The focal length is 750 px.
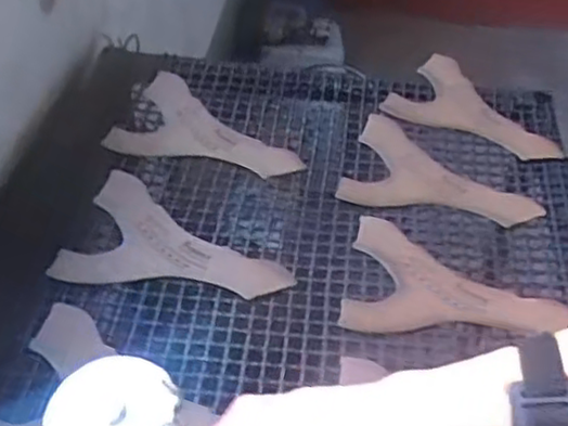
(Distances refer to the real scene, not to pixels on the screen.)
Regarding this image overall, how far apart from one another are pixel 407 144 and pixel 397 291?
0.760 ft

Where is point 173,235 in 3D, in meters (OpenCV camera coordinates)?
(-0.111, 0.023, 0.777)

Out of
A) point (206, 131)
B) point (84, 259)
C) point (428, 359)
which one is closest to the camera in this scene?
point (428, 359)

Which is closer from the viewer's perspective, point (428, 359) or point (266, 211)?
point (428, 359)

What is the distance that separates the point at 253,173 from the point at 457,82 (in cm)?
31.4

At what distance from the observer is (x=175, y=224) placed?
78.8 cm

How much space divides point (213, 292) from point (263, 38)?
4.526ft

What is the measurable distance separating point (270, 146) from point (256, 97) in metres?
0.094

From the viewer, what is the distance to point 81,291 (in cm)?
72.1

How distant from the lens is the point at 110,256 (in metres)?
0.753

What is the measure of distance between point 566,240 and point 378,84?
12.65 inches

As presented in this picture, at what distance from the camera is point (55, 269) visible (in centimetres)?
73.3

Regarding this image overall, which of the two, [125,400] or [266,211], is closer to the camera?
[125,400]

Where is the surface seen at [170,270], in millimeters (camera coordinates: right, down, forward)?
(-109, 56, 739)

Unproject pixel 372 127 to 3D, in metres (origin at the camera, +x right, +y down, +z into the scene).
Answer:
(0.107, -0.104, 0.905)

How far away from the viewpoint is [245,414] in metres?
0.411

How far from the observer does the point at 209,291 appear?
0.726 m

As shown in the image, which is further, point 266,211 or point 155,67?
point 155,67

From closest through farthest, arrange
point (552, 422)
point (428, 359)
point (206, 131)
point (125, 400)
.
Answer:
point (552, 422) < point (125, 400) < point (428, 359) < point (206, 131)

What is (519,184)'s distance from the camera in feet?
2.816

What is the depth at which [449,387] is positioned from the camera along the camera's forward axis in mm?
379

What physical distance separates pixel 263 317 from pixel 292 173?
0.214m

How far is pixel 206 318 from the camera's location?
70.3 centimetres
